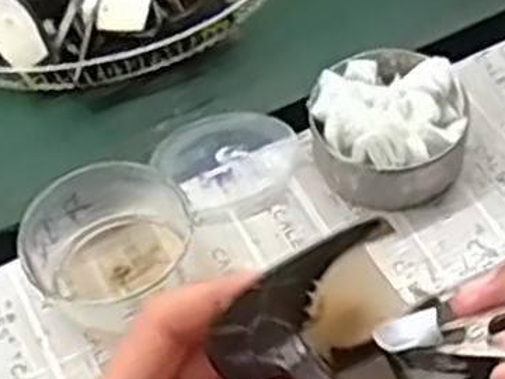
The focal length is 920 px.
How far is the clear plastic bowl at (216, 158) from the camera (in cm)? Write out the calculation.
Edges: (150, 163), (297, 163)
Actual size ≈ 11.8 cm
Size in pixels = 297 − 150 = 147 px
Distance from the camera = focal length × actual size ÷ size in pixels = 920 × 11.8 ÷ 147 = 73.9 cm
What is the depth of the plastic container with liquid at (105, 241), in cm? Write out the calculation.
Edges: (46, 300), (176, 185)
Actual size ≈ 12.3 cm
Size in pixels = √((176 − 46)² + (300 − 185)²) = 174 px
Distance from the camera = focal length × actual size ÷ size in pixels = 920 × 12.3 ÷ 174 = 65.0 cm
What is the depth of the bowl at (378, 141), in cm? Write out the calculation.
Edges: (309, 128), (469, 128)
Actual size ≈ 12.1 cm
Size in pixels = 469 − 309 = 160 px
Distance from the camera = focal length × actual size ÷ size in pixels = 920 × 12.1 ÷ 160 = 69.6 cm
